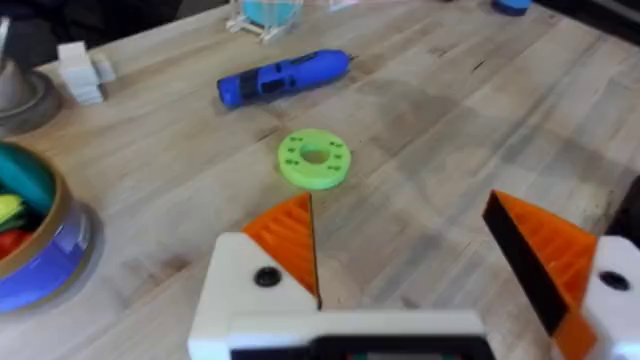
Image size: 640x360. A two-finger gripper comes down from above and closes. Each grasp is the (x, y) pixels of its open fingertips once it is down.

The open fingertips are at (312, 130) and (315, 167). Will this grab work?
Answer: Yes

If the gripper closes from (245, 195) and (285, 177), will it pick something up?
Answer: No

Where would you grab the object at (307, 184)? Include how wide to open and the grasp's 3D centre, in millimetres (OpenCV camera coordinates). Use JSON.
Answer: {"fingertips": [[310, 202], [313, 158]], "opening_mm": 69, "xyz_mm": [-7, -5, 444]}

